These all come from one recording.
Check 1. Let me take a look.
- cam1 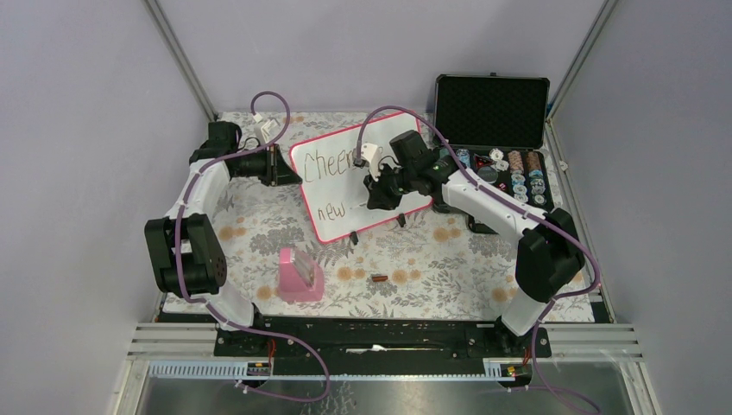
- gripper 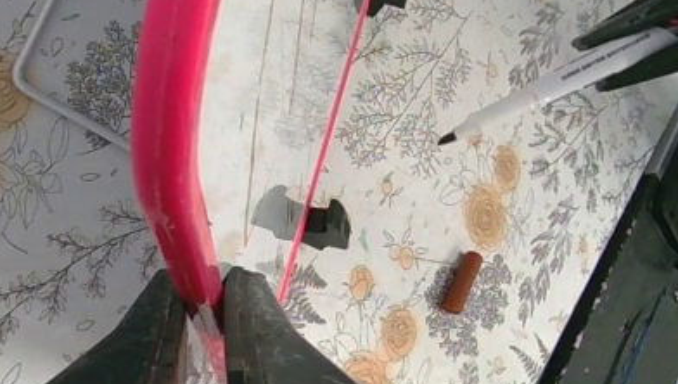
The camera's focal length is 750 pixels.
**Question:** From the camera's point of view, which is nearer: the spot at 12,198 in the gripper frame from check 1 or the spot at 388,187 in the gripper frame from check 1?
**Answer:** spot at 12,198 in the gripper frame from check 1

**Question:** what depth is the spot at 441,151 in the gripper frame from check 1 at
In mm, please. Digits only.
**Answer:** 465

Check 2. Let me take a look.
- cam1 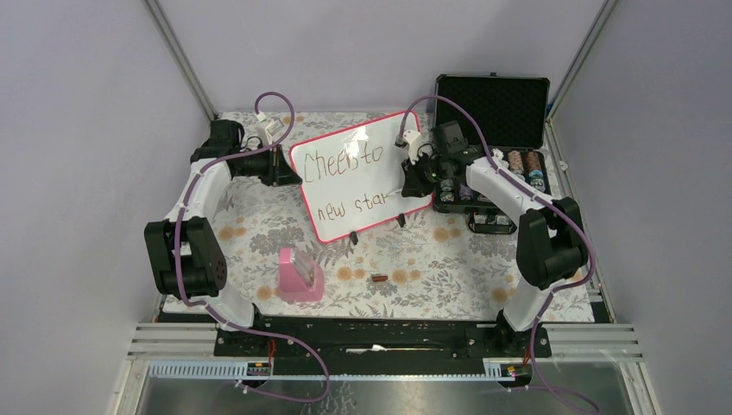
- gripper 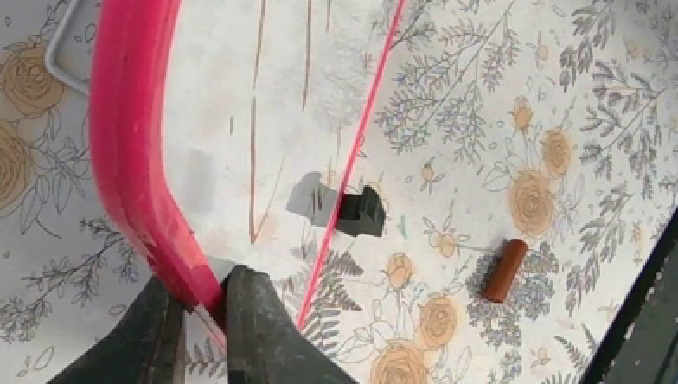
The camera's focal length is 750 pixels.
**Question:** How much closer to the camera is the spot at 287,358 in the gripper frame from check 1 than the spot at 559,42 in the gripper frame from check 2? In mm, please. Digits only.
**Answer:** 413

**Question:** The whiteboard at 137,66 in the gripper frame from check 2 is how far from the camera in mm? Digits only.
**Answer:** 83

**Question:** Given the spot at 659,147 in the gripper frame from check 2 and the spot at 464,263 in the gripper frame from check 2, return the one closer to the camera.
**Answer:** spot at 464,263 in the gripper frame from check 2

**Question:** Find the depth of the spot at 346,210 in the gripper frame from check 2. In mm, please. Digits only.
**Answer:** 350

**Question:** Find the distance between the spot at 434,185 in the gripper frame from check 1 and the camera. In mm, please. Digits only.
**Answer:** 458

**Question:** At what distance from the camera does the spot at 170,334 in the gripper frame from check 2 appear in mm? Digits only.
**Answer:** 102

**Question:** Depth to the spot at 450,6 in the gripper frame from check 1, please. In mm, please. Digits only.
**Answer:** 487

